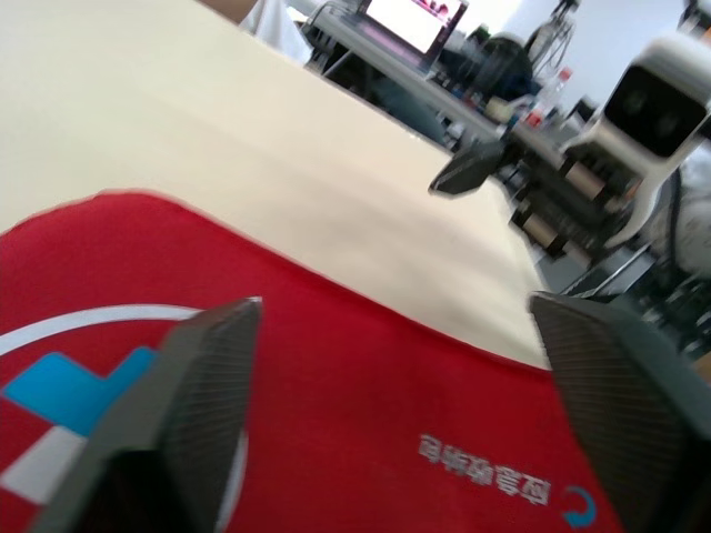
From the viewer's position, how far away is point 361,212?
33.0 centimetres

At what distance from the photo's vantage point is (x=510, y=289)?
37.6cm

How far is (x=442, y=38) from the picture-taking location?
4.298 feet

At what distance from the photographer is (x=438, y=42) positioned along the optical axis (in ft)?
4.325

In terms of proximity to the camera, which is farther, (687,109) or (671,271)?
(671,271)

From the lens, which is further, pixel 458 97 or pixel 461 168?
pixel 458 97

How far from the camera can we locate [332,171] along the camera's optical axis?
35.8 centimetres

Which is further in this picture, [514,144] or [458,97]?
[458,97]

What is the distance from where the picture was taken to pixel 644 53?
0.618 ft

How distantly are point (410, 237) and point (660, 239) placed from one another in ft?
0.590

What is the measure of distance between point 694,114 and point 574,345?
0.532ft

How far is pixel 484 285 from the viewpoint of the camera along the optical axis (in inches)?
13.99

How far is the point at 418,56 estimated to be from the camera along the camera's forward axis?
1.344 metres

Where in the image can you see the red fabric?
(367,379)

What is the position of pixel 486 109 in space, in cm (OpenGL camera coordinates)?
(38.5, 48.4, -129.0)

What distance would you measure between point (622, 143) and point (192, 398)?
8.88 inches

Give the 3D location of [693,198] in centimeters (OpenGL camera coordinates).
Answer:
(22.3, 4.8, -28.3)

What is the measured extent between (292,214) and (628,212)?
0.190 metres
